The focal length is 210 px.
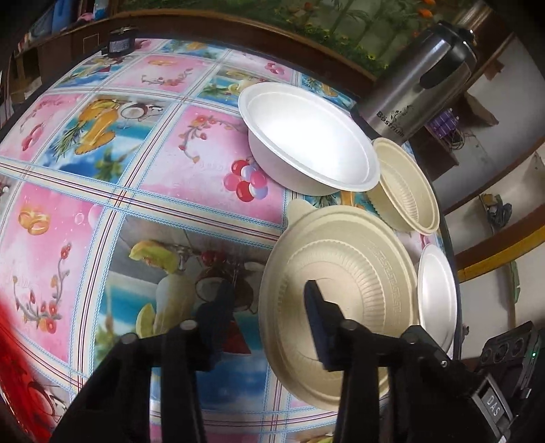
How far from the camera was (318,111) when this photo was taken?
0.674ft

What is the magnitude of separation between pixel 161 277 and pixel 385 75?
1.365 feet

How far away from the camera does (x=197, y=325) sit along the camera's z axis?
0.075 metres

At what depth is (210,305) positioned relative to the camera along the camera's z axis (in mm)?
87

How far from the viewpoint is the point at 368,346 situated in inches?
2.55

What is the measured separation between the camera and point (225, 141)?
0.186 m

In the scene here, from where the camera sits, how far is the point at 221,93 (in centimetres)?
22.0

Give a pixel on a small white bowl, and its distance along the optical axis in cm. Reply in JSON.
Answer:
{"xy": [437, 300], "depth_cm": 18.7}

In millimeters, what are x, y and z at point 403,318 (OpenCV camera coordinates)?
(110, 72, 137)

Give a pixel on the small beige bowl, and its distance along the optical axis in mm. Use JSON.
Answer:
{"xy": [408, 190], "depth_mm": 266}

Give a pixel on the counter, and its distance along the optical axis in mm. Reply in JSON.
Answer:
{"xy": [136, 170], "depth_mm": 141}

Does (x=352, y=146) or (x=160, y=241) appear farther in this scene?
(x=352, y=146)

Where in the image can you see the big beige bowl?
(343,304)

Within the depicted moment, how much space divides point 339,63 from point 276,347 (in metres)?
1.134

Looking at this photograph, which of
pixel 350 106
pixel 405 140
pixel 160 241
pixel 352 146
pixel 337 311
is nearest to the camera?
pixel 337 311

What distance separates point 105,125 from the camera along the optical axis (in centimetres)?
14.3

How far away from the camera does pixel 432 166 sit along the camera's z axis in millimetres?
1044

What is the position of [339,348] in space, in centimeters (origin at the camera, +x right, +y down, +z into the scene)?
(2.8, 4.7, 7.2)

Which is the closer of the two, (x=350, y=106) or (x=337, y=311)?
(x=337, y=311)

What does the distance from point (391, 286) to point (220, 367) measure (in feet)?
0.484

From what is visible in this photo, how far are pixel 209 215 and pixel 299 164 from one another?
7.4 centimetres

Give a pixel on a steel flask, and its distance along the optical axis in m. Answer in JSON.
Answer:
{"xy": [419, 89], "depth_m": 0.204}
